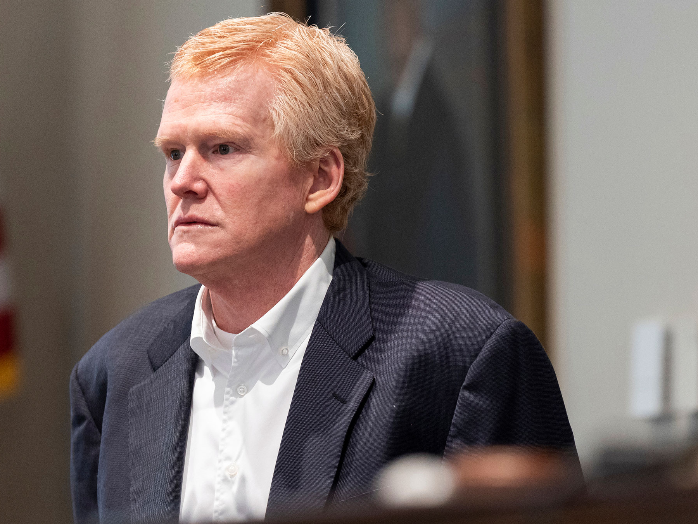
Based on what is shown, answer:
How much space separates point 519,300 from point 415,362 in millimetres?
2019

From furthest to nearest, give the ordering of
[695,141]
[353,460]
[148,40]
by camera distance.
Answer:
[148,40]
[695,141]
[353,460]

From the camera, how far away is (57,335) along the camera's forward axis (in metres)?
8.06

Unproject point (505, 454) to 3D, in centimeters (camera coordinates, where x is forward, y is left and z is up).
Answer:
(145, -12, -15)

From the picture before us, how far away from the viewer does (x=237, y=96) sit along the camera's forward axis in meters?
3.15

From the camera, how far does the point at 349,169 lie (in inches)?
137

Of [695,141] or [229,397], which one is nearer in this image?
[229,397]

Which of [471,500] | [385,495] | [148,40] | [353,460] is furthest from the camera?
[148,40]

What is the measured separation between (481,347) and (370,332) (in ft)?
0.72

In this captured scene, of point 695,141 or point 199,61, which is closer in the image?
point 199,61

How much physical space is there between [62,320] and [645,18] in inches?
156

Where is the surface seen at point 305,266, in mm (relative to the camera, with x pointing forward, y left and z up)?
(3353, 77, -8)

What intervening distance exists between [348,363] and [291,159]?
0.38 metres

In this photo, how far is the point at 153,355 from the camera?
3.51m

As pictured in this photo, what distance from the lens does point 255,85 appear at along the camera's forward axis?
318 cm

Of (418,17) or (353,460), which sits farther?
(418,17)

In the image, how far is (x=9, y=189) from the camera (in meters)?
7.82

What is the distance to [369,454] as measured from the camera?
9.67 feet

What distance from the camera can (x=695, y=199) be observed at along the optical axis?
15.0 feet

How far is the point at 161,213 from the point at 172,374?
3805 millimetres

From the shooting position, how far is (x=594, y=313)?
16.2 ft

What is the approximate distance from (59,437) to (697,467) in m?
6.77

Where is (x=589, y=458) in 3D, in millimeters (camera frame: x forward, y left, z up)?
(1466, -187, -153)
